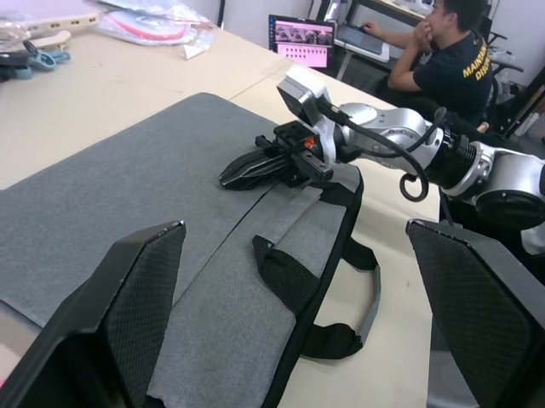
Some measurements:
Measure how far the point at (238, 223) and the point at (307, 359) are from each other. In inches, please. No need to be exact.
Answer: About 5 in.
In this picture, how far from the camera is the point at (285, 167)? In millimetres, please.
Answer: About 350 mm.
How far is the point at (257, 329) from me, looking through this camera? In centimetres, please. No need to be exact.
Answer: About 23 cm.
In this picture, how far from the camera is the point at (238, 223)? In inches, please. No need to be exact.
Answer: About 12 in.
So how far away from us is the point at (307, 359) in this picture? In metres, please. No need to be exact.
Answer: About 0.27 m.
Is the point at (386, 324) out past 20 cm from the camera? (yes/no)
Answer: Yes.
